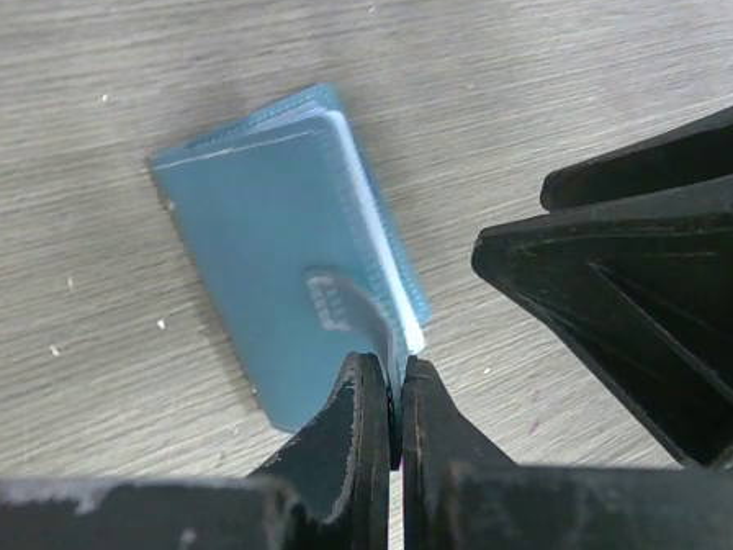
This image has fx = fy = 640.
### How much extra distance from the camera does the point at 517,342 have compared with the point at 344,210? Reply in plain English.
Approximately 12.6 centimetres.

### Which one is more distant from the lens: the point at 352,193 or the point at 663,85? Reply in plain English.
I think the point at 663,85.

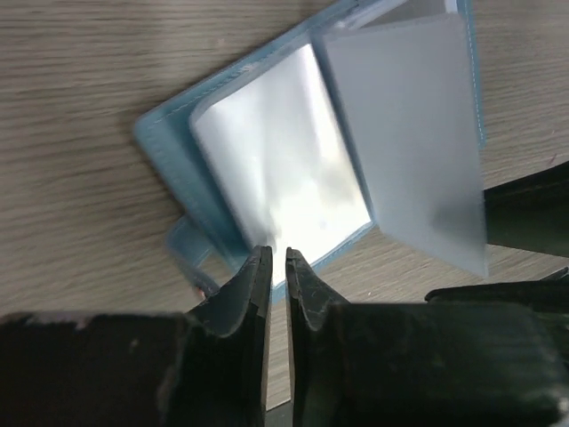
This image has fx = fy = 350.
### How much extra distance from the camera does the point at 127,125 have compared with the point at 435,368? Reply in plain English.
Approximately 8.9 centimetres.

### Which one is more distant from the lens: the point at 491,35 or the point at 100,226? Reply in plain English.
I think the point at 491,35.

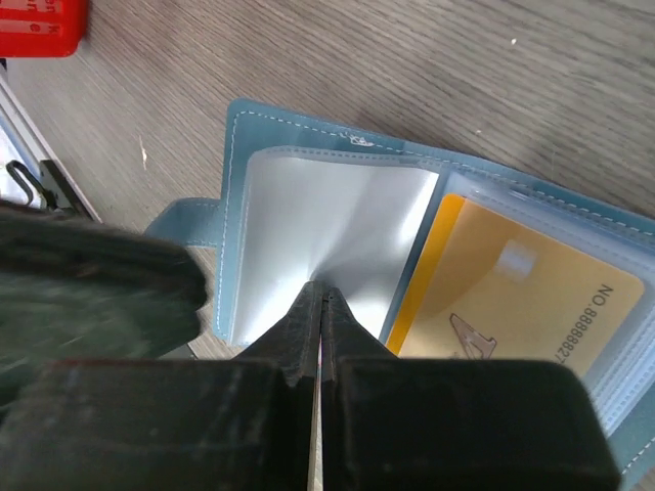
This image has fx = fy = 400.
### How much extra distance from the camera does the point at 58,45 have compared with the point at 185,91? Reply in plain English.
Approximately 5.5 centimetres.

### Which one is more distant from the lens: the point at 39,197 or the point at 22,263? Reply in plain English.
I think the point at 39,197.

